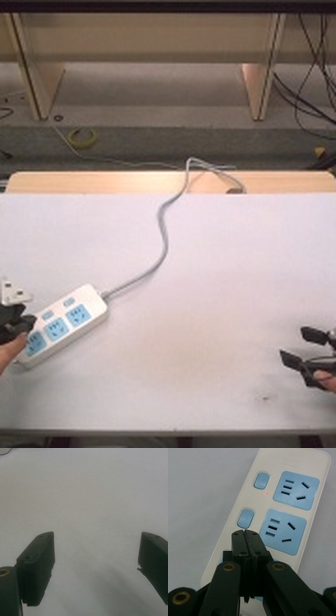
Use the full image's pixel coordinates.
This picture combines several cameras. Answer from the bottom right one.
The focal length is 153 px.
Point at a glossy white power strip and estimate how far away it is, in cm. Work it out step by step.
Location: (279, 493)
Edge pixels: (234, 506), (307, 538)
Size in the image = √((307 - 234)² + (538 - 506)²) = 80 px
True size ≈ 6.9 cm
Depth = focal length × true size / size in the image = 153 × 6.9 / 80 = 13.2 cm
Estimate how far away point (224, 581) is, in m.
0.06
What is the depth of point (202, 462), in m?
0.20
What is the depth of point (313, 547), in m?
0.15
